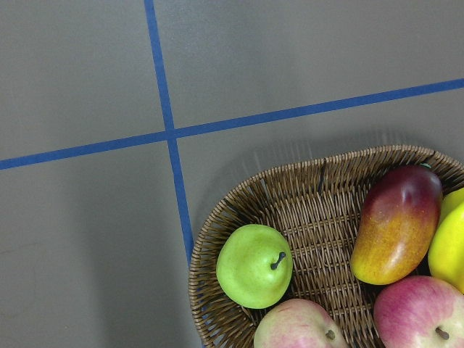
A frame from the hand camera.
Which of the yellow fruit and the basket is at the greater distance from the camera? basket
How far is the basket at (312,217) located from the green pear at (254,264)? In inches, please. 4.1
What is the length of the mango at its widest or tallest, whichever is longer? In inches, please. 4.5
How far is the mango at (395,225) away from the yellow fruit at (449,239)? In inches, please. 1.9
